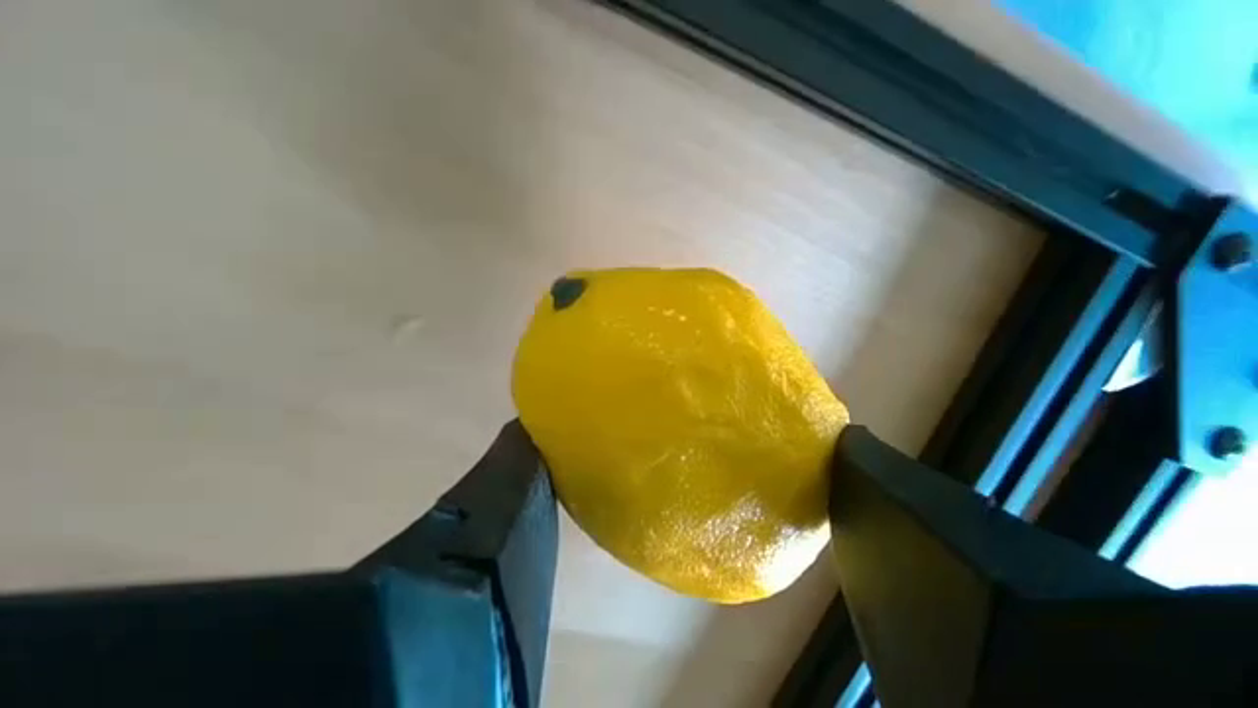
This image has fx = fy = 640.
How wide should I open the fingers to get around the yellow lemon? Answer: 2.3 inches
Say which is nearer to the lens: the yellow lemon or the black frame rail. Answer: The yellow lemon
